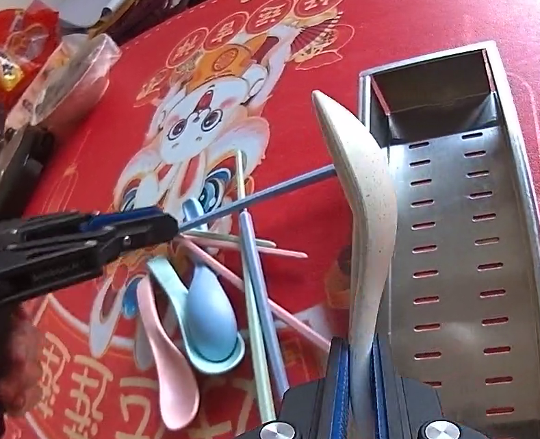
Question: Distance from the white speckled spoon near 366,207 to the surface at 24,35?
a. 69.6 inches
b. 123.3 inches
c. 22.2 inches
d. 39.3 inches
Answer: d.

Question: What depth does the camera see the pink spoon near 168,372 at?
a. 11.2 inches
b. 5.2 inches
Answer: a.

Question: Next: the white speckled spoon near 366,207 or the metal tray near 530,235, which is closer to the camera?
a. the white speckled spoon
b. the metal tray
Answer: a.

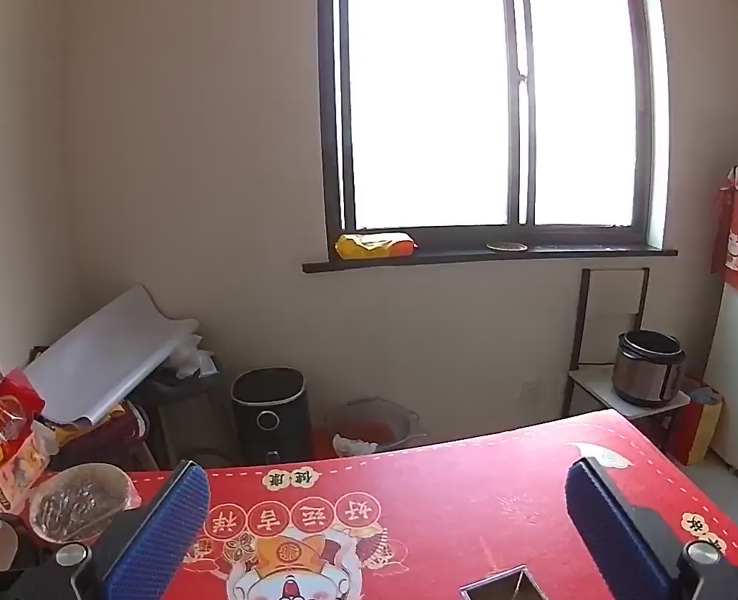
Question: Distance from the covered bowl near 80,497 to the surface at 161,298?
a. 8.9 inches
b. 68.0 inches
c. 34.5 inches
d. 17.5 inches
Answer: c.

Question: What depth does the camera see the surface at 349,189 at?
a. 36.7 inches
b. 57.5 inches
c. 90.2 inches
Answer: b.

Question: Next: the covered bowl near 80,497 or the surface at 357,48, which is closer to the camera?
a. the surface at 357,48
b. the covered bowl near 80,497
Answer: b.

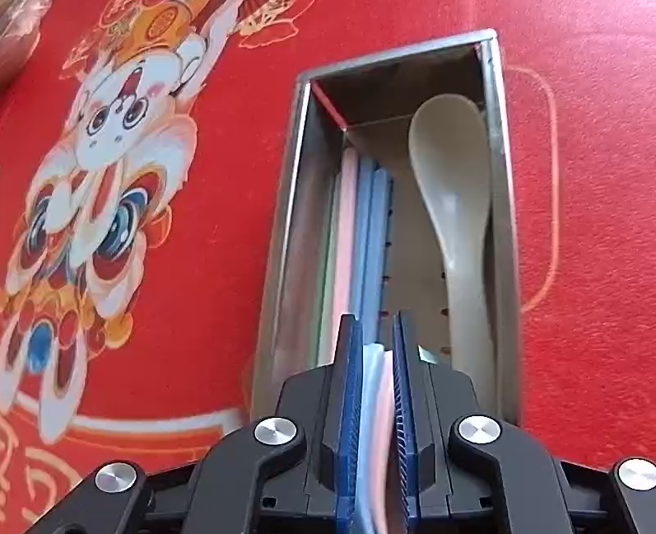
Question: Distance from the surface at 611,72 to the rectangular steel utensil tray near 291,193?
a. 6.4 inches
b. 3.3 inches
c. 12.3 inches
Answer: a.

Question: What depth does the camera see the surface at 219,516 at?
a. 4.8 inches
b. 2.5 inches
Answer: b.

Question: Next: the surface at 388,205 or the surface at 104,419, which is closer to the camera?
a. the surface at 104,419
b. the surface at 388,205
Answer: b.

